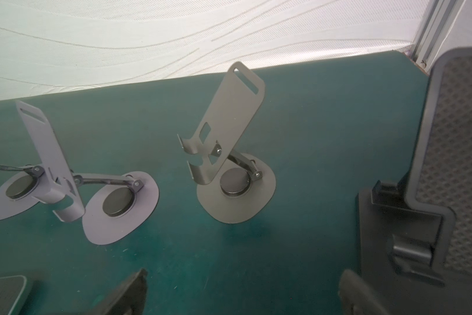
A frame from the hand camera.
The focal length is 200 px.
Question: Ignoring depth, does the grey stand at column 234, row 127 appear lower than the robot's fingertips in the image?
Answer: no

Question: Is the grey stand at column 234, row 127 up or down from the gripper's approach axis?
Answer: up

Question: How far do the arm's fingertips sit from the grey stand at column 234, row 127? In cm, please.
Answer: 9.2 centimeters

